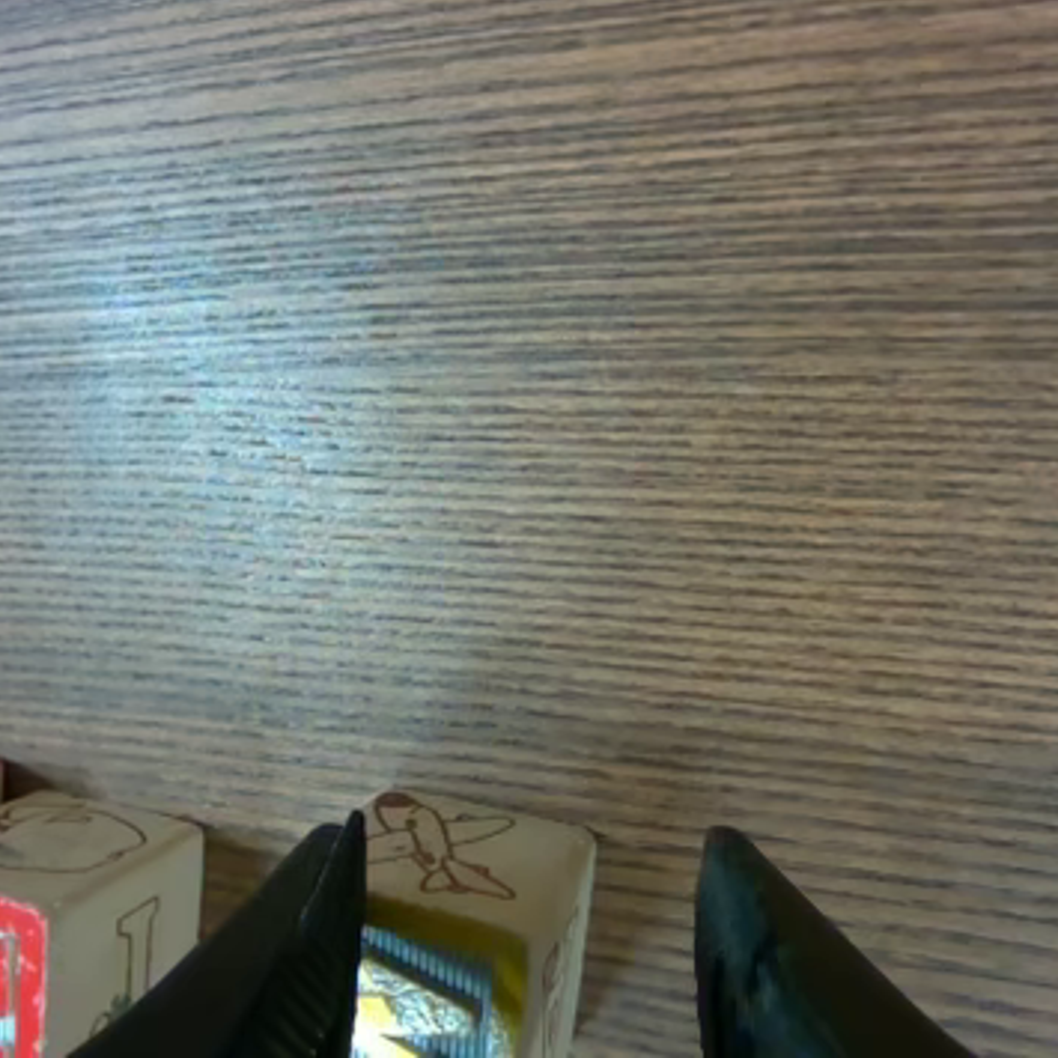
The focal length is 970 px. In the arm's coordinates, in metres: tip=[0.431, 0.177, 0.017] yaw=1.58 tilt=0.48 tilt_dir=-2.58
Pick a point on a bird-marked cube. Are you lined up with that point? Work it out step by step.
Bird-marked cube: at (34, 913)
Where the gripper would land: (589, 789)
Offset right in the image: about -0.059 m
Offset up in the image: about -0.011 m
Image right, in the arm's axes = (cos(yaw), sin(yaw)) = (cos(1.58), sin(1.58)) = (-0.009, 1.000)
Image up, in the arm's axes = (-sin(yaw), cos(yaw)) = (-1.000, -0.009)
Move = offset right * image right + offset up * image up = -0.059 * (-0.009, 1.000) + (-0.011) * (-1.000, -0.009) = (0.012, -0.059) m
New position = tip + move = (0.431, 0.177) + (0.012, -0.059) = (0.443, 0.118) m
Length of the move = sqrt(0.012^2 + (-0.059)^2) = 0.060 m
Lined up (within 0.02 m)? 0.060 >= 0.02, so no
